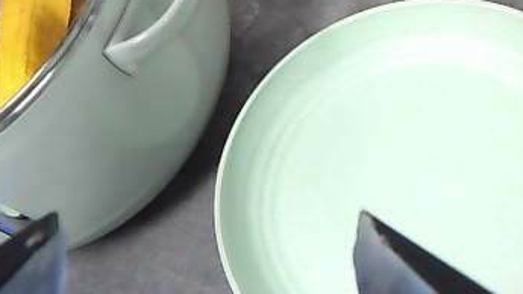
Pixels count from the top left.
Suppose the gripper picks items starting from the bottom of the frame and working up. Which of the yellow corn at (x=32, y=34) or the steamer at (x=137, y=115) does it pick first?
the steamer
Reading the picture as a north-up map, is the steamer at (x=137, y=115) further north than the yellow corn at (x=32, y=34)?
no
Suppose the picture is spun 180°: on which side of the steamer at (x=137, y=115) does the yellow corn at (x=32, y=34) land, right or left?
right
After giving the photo a quarter turn to the left, is the gripper above or below the yellow corn at (x=32, y=34)?
above
